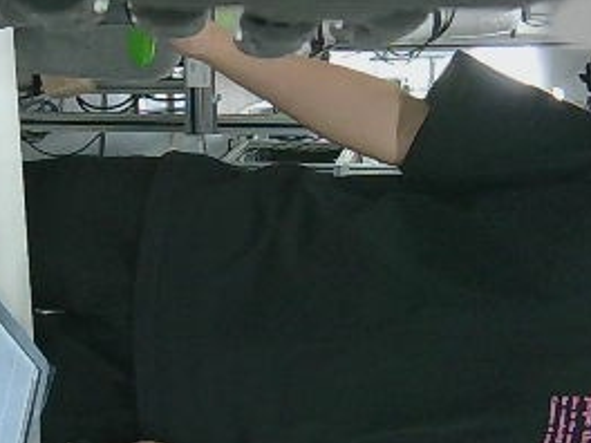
(1) For this image, determine the depth of pixel [542, 327].
Solution: about 1.090 m
(2) What is the true 3D distance from the person at [417, 330] to pixel [124, 296]?
Solution: about 0.325 m
(3) distance from camera to the person at [417, 330]?
Solution: about 1.099 m
(4) Quick one: depth of pixel [229, 233]?
Solution: about 1.137 m
(5) What is the depth value of pixel [301, 112]?
Solution: about 1.156 m
(6) How far off is pixel [366, 300] from whoever took this picture?
Solution: about 1.105 m
(7) what is distance of pixel [124, 296] to the camera
Solution: about 1.154 m
